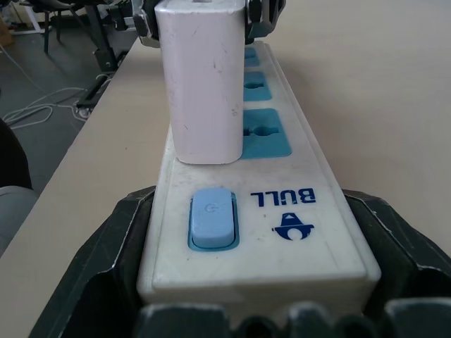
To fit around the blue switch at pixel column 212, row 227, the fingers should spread 1.1 centimeters.
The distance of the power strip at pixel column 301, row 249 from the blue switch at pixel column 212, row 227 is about 2.2 centimeters.
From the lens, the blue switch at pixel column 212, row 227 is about 6.7 centimeters away.
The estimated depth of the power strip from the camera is 6.5 centimeters.
